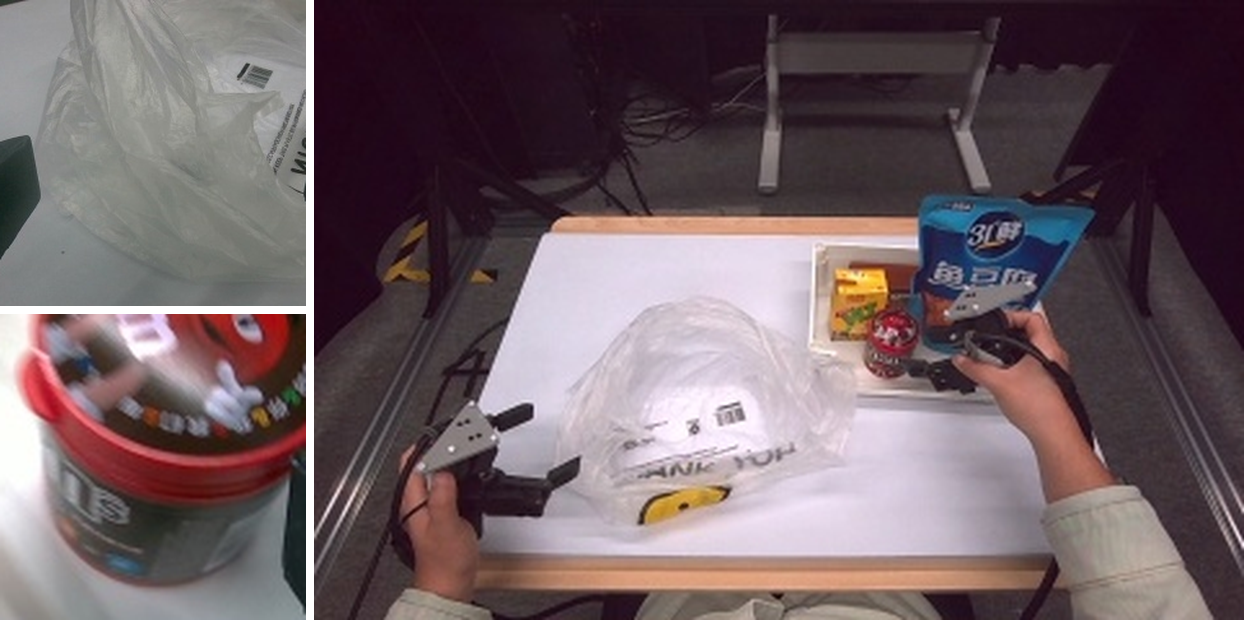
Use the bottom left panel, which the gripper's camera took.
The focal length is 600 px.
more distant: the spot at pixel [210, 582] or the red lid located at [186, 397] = The spot at pixel [210, 582]
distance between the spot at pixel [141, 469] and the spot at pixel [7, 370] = 11 centimeters
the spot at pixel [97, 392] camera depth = 11 centimeters
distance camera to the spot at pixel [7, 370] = 20 centimeters
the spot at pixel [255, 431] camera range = 11 centimeters
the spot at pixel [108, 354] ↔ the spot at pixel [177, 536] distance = 4 centimeters
